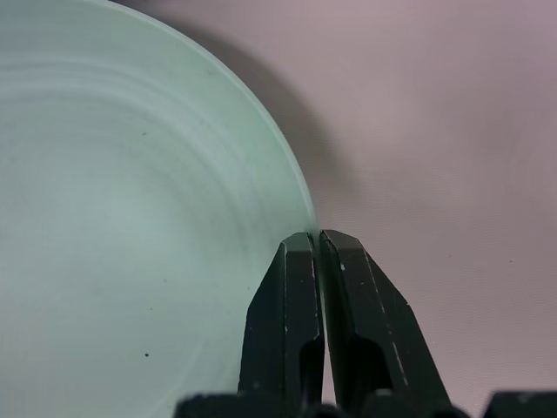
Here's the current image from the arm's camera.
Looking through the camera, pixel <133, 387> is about 5 in away.
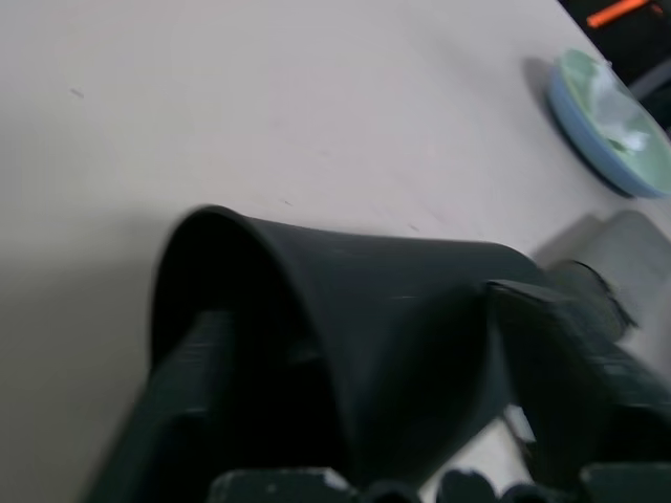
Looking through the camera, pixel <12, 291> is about 4 in away.
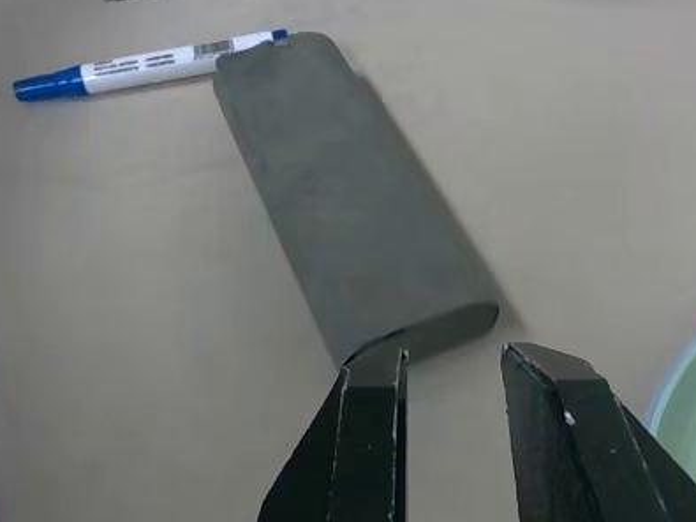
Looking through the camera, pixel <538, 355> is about 3 in away.
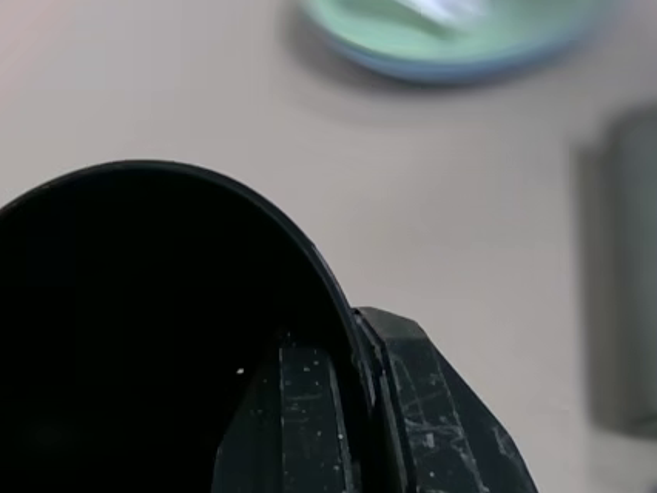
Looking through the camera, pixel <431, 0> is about 13 in away.
